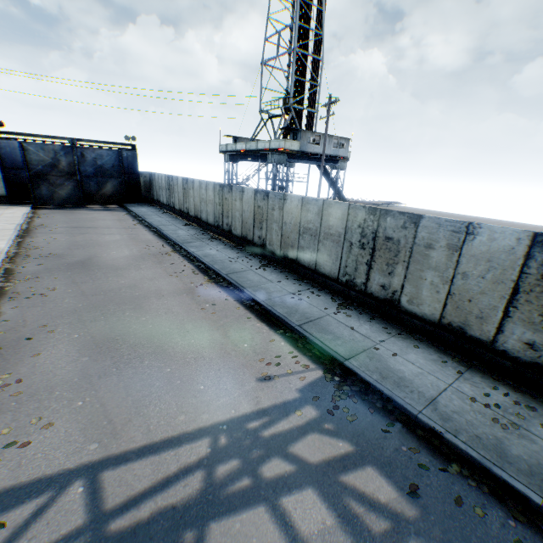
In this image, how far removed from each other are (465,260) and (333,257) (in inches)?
172

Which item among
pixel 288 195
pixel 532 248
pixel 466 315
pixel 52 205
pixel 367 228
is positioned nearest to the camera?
pixel 532 248

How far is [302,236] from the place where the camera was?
11.6m

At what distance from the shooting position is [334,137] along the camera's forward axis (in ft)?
90.3

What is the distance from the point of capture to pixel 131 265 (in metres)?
12.7

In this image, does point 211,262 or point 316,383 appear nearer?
point 316,383

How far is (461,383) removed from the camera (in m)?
6.27

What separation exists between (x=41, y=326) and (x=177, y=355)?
424cm

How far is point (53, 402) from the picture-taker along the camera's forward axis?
530 cm

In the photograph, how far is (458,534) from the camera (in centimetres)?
372

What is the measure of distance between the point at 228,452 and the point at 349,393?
9.42ft

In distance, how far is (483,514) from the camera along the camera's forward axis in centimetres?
396

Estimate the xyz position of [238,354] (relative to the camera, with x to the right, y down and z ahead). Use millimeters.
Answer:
(-848, 2148, 7051)

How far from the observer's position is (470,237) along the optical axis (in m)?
6.69

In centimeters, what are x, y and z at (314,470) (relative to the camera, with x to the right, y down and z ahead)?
(69, 323, 440)

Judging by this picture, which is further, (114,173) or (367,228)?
(114,173)

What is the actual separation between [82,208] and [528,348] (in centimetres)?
3254

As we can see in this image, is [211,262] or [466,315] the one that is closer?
[466,315]

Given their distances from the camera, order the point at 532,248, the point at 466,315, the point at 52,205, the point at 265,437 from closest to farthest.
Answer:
the point at 265,437
the point at 532,248
the point at 466,315
the point at 52,205

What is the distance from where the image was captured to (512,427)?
5156mm

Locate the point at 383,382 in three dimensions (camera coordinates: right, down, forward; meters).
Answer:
(2.54, 2.50, 6.13)

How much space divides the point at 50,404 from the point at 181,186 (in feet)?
66.4

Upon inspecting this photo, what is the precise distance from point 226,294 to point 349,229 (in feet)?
16.8
